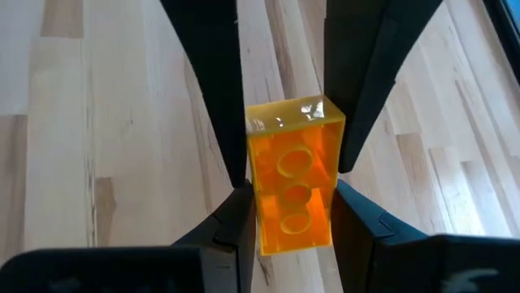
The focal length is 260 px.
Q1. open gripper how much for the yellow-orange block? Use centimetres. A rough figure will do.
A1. About 3 cm

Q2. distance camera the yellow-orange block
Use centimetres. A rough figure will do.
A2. About 8 cm

